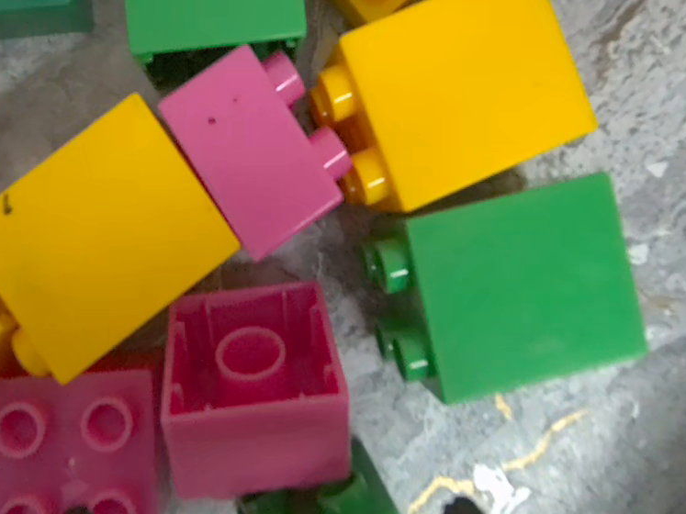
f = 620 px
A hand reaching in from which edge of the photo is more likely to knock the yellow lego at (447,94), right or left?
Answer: right
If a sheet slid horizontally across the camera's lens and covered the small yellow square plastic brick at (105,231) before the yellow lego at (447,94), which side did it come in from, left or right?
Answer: left
